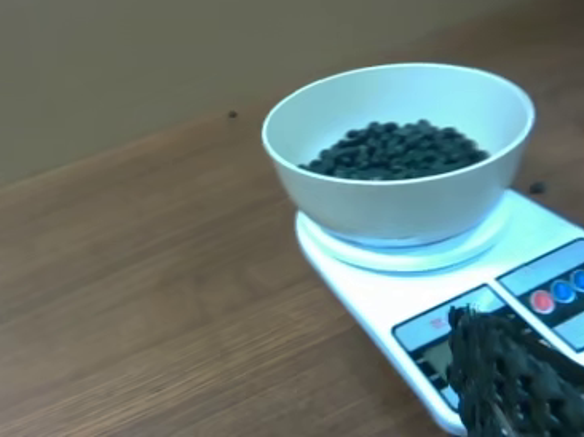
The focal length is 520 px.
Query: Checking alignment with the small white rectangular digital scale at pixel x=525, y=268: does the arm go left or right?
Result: right
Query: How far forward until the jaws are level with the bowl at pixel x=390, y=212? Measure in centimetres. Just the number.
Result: 16.8
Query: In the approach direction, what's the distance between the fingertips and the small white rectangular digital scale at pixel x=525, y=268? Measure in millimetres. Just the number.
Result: 172
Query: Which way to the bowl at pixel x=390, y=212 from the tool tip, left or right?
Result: right
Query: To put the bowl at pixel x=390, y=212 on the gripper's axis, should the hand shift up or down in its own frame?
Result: down
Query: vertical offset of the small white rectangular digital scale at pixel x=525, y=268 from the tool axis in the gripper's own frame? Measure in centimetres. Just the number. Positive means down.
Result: 12.3
